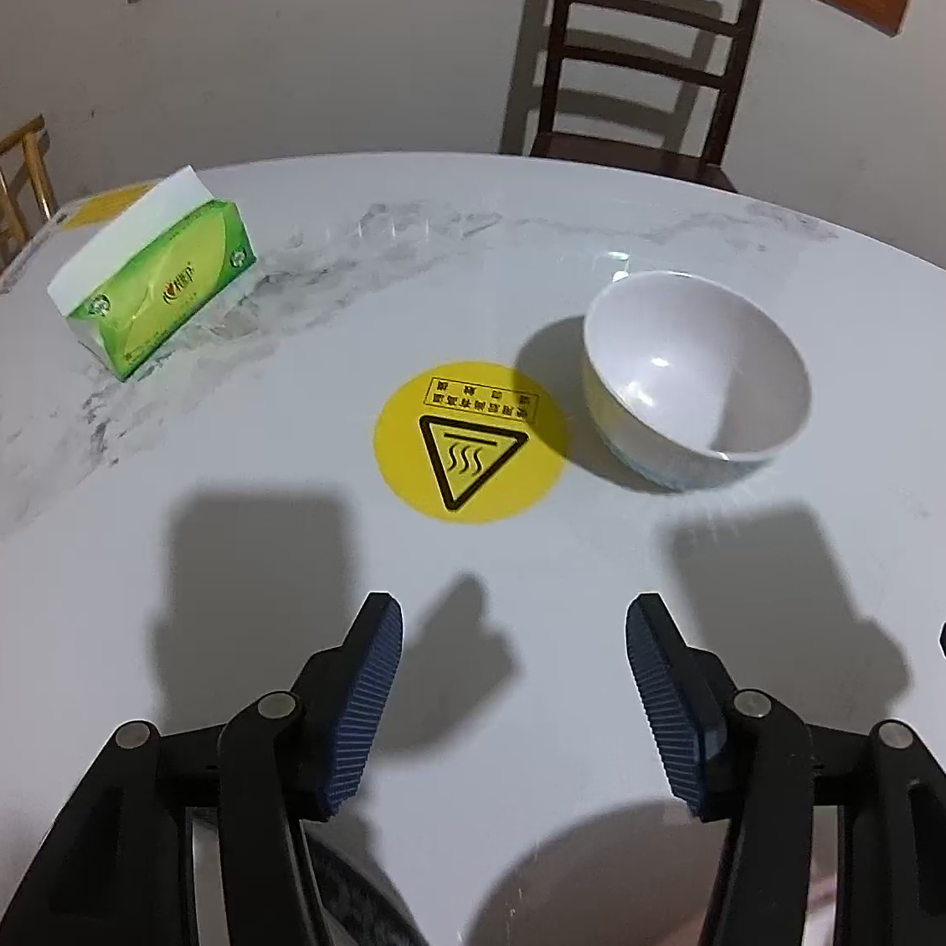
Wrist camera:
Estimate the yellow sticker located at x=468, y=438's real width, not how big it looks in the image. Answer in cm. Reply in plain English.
To fit around the yellow sticker located at x=468, y=438, the fingers should spread 9.7 centimeters.
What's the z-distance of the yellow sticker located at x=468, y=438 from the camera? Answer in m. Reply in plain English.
Looking through the camera, the yellow sticker located at x=468, y=438 is about 0.258 meters away.
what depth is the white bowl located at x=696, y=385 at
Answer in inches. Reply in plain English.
Relative to the camera, the white bowl located at x=696, y=385 sits at a depth of 11.2 inches.
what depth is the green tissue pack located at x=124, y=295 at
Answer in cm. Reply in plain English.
From the lens, the green tissue pack located at x=124, y=295 is about 23.8 centimeters away.
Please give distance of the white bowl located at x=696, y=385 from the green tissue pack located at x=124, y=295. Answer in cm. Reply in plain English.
Measured in 3D, the distance from the white bowl located at x=696, y=385 to the green tissue pack located at x=124, y=295 is 35.6 centimeters.
